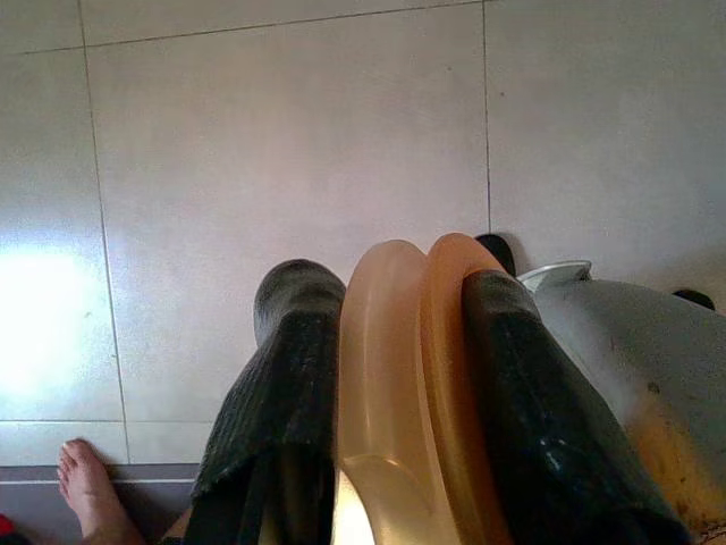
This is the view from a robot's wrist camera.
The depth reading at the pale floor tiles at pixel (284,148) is 67.6 centimeters.
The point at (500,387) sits 6.5 centimeters from the camera.
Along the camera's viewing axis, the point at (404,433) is 6.7 centimeters out.
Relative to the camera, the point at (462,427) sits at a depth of 6.9 centimeters.
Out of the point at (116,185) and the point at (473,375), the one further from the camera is the point at (116,185).
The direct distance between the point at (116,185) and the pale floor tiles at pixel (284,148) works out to 28.3 centimeters.
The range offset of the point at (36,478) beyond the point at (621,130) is 19.2 centimeters.
